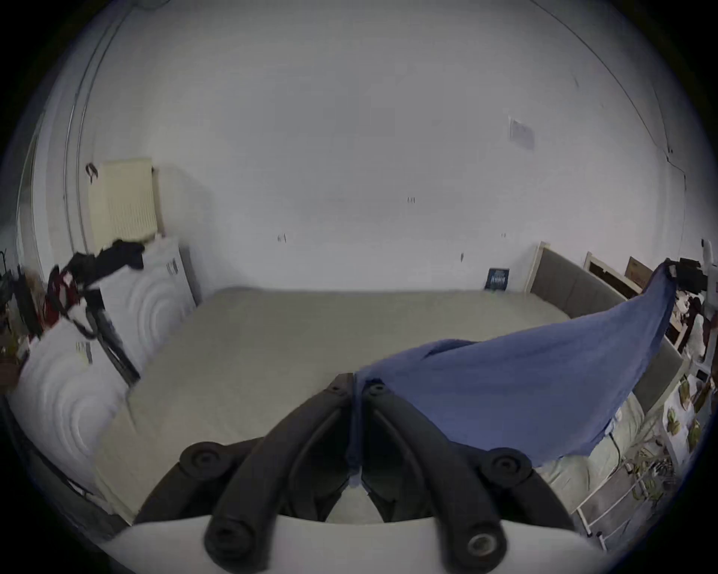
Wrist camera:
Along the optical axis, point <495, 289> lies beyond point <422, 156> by 30 cm.
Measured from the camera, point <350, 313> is 91 cm away.
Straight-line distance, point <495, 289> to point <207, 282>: 181 cm.
